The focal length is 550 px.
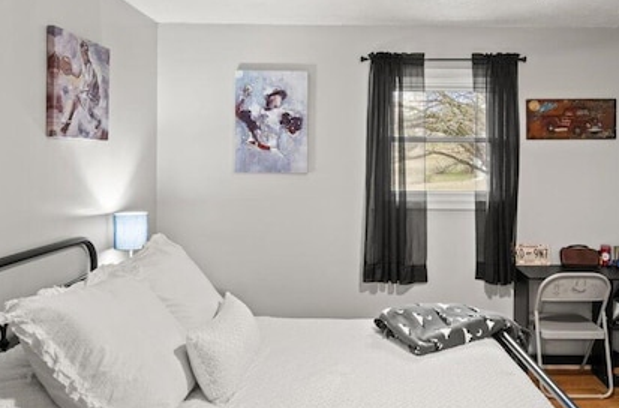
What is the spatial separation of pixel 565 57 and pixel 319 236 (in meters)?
2.34

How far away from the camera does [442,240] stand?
4.18 metres

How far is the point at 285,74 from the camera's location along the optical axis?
4.16 metres

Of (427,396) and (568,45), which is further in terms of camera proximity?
(568,45)

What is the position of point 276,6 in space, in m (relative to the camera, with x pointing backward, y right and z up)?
(-3.67, -0.22, 1.32)

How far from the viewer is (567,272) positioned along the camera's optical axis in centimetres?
362

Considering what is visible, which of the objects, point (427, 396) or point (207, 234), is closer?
point (427, 396)

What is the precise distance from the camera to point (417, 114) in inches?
162

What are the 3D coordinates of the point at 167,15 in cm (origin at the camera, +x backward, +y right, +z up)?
(-405, -102, 136)

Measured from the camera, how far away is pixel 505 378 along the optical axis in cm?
224

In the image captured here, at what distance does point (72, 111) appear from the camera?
9.82ft

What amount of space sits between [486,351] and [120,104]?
106 inches

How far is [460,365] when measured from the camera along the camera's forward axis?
2.41m

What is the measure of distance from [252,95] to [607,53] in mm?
2744

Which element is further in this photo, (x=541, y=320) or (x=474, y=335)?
(x=541, y=320)

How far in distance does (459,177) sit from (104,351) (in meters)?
3.01

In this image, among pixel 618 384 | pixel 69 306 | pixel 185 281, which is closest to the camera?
pixel 69 306

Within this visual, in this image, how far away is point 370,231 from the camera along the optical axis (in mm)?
4157

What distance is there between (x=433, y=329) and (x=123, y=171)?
7.41 ft

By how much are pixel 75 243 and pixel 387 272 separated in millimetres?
2158

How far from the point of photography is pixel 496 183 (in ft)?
13.2

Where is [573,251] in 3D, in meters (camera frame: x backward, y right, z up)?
(-4.00, 1.98, -0.36)

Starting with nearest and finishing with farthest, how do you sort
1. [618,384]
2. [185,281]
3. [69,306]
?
[69,306]
[185,281]
[618,384]
